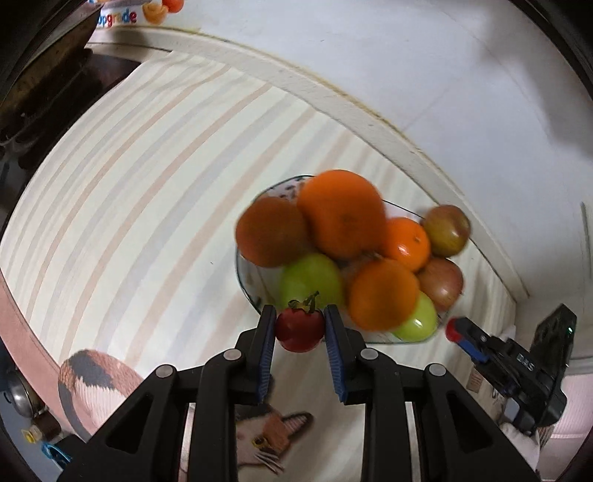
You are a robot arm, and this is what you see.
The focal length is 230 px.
please estimate depth for the spot at <393, 264>
Use m.
Looking through the camera, the spot at <393, 264> is about 0.165 m away.
Does the tablecloth near <130, 208> appear closer to the camera than the small red tomato near <299, 330> in this picture? Write 1 for yes and 0 for no.
0
Of the spot at <380, 129> and the spot at <128, 126>, which sits deeper in the scene?
Seen from the camera, of the spot at <380, 129> and the spot at <128, 126> the further one is the spot at <380, 129>.
Is the spot at <370, 304> nearer to the camera than the spot at <300, 164>, or the other way round?
When the spot at <300, 164> and the spot at <370, 304> are compared by distance to the camera, the closer is the spot at <370, 304>.
I want to know how far the spot at <137, 332> is from the camera. Use m.
The z-distance from the camera to the spot at <137, 332> is 0.164 m.
Where along the depth axis is the patterned bowl near <247, 286>, counting from the camera? Use m.
The z-distance from the camera to the patterned bowl near <247, 286> is 0.179 m.
